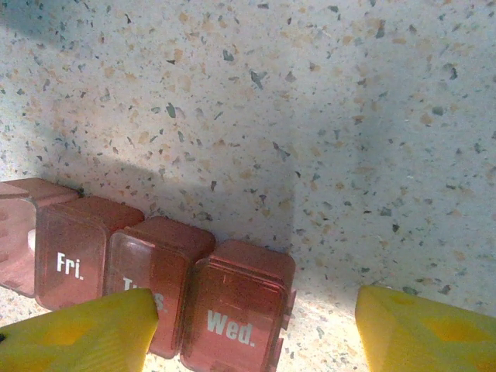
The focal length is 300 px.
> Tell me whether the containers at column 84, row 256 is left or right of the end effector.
left
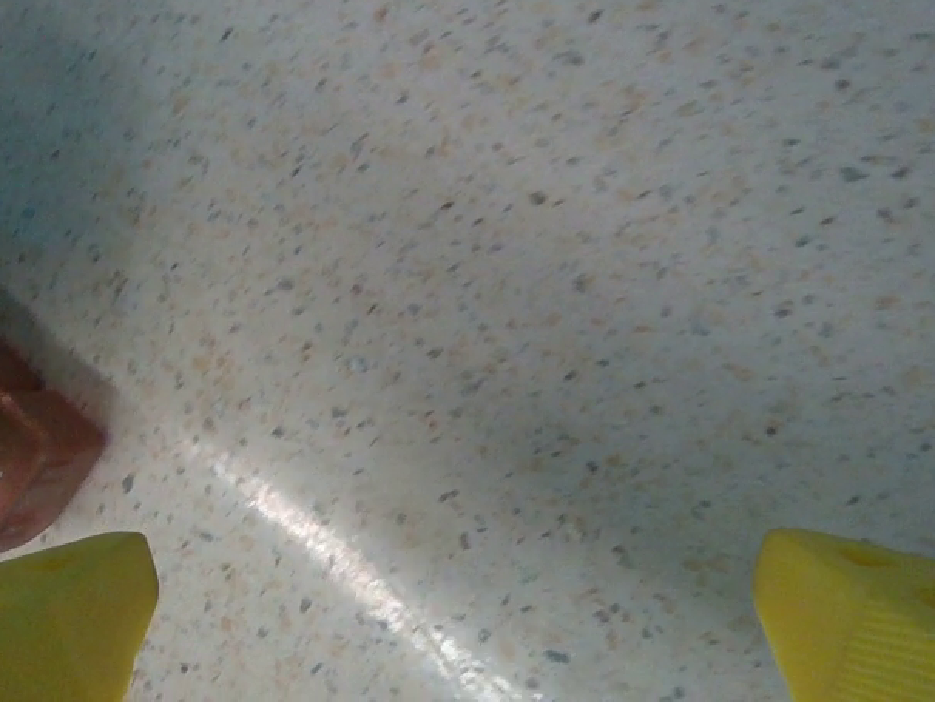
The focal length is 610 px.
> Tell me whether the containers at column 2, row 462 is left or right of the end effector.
left
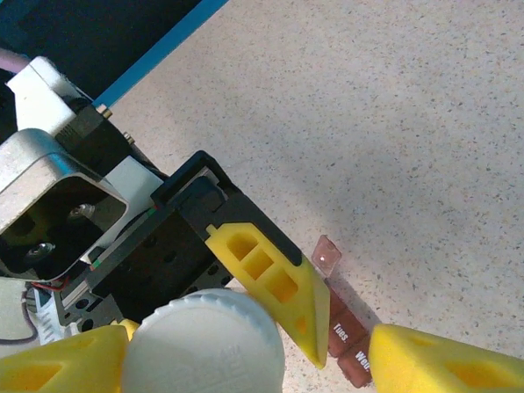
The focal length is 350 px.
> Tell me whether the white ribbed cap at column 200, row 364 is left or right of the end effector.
left
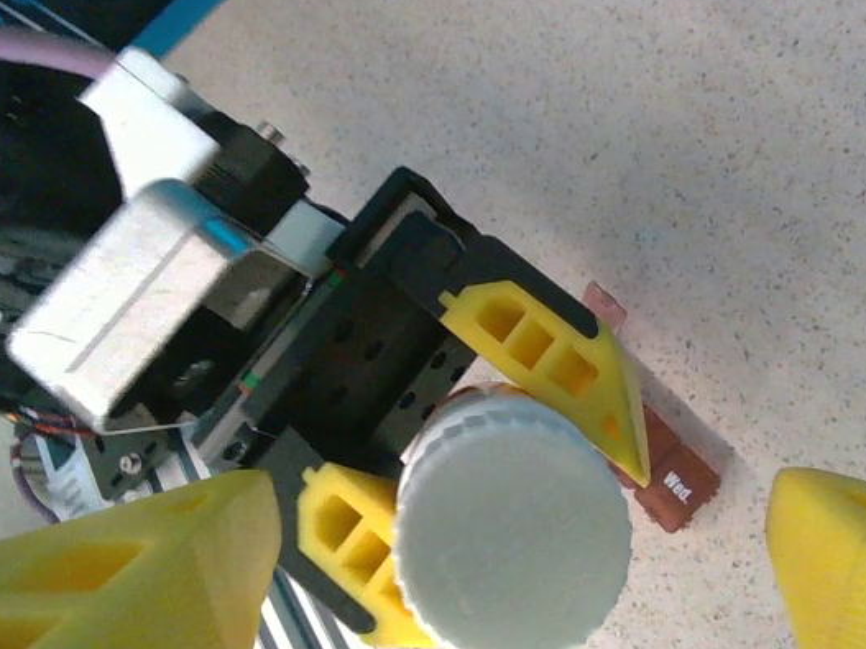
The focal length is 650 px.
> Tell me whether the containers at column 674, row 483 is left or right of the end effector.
right
